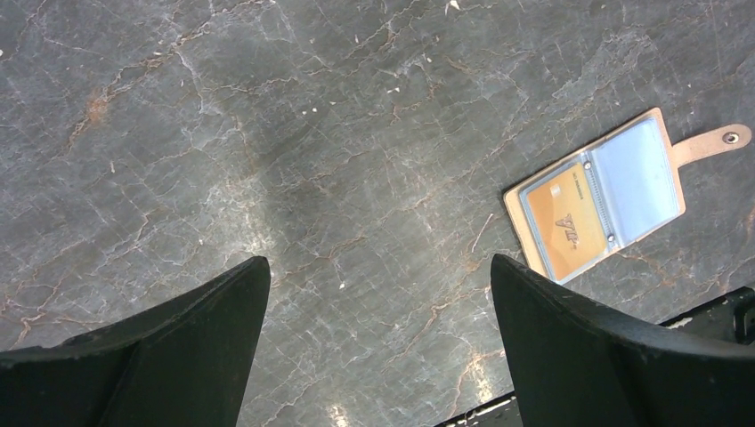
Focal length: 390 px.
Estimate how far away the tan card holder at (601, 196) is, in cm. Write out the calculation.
True size ≈ 20.2 cm
Edges: (520, 245), (726, 125)
Apparent size = √((726 - 520)² + (245 - 125)²) = 238 px
Depth = focal length · true size / apparent size = 390 · 20.2 / 238 = 33.1 cm
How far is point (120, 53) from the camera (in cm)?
23.7
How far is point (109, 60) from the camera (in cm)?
23.6
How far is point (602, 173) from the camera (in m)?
0.32
